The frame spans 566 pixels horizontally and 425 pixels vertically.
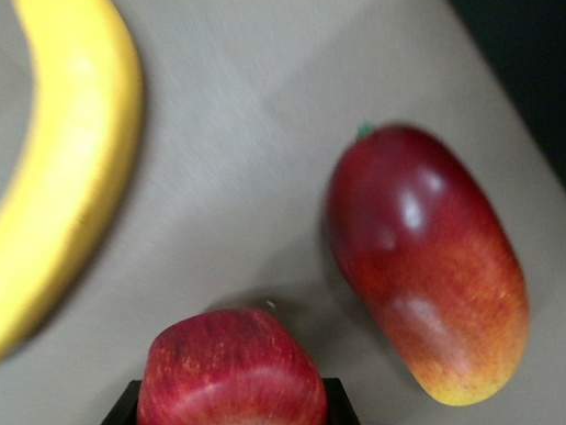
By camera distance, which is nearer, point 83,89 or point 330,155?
point 83,89

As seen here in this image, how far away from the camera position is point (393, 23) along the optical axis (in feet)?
0.66

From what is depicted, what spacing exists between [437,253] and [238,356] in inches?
3.08

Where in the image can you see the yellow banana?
[46, 205]

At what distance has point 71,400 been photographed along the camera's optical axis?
19.6 cm

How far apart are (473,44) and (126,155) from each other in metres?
0.17

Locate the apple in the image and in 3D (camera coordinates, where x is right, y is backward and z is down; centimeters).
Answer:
(234, 393), at (-1.5, -12.5, 5.5)

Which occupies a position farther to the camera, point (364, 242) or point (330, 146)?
point (330, 146)

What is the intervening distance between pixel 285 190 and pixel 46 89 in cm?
10.7

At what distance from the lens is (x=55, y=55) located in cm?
16.1

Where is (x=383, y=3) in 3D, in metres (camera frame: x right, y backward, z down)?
(0.046, -0.201, -0.095)

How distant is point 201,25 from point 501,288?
16.6cm

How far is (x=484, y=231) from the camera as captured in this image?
6.15 inches

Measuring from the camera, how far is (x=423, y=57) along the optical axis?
0.668 ft

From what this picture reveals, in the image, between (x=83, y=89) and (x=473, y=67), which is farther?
(x=473, y=67)

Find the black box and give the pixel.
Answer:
(544, 58)

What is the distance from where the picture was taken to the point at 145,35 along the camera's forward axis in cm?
19.2

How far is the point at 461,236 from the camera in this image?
0.15 metres

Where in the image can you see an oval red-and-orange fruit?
[423, 266]

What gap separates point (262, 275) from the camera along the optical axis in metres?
0.20

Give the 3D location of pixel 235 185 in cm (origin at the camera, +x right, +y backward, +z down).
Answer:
(-2.2, -19.8, -1.3)
